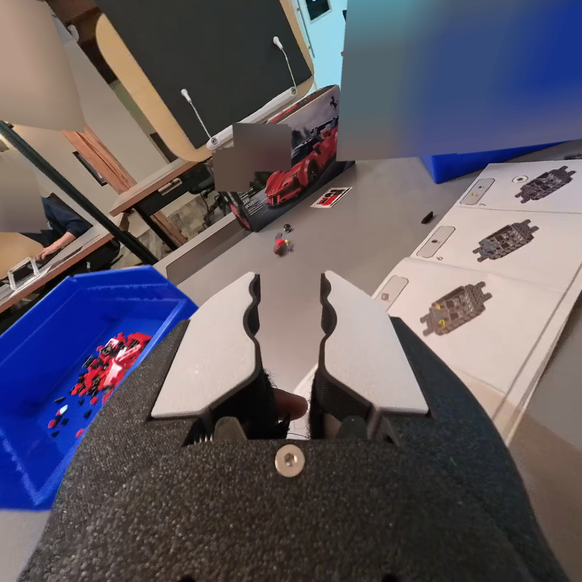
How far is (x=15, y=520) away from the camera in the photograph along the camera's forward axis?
0.252 m

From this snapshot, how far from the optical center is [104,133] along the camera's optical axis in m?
4.617

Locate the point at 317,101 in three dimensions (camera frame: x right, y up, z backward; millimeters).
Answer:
(46, 329, -424)

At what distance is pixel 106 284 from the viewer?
363 mm

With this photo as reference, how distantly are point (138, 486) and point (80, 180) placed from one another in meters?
5.638

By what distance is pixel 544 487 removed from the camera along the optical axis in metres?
0.124

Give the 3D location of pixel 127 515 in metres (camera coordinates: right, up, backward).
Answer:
(-0.029, -0.039, -0.043)

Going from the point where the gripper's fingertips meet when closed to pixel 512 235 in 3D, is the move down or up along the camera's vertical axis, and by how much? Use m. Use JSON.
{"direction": "up", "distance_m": 0.044}

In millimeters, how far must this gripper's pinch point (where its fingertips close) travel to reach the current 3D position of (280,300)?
172

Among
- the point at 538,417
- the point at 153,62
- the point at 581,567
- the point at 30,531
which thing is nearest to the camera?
the point at 581,567

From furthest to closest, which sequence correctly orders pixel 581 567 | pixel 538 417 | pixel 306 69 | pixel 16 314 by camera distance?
pixel 16 314 → pixel 306 69 → pixel 538 417 → pixel 581 567

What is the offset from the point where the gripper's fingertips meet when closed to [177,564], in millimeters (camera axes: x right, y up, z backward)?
(-18, -51, 106)

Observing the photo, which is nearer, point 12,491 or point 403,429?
point 403,429

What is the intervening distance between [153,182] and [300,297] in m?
1.598

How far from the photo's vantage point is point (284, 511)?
0.043 meters

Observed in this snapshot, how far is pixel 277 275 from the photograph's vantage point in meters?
0.358

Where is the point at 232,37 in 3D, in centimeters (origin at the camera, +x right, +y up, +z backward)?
(-10.7, 46.0, -44.3)

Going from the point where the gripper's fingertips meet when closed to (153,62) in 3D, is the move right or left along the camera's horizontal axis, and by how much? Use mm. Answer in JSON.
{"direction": "left", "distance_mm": 235}

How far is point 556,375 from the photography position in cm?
15.2

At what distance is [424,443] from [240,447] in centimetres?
4.1

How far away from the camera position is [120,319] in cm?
45.8

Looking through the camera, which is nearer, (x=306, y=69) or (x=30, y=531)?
(x=30, y=531)

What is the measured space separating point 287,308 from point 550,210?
0.276m

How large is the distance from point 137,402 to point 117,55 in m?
0.590

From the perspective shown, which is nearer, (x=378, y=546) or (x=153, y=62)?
(x=378, y=546)

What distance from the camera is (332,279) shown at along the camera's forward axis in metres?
0.117

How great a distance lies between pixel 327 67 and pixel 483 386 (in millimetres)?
5695
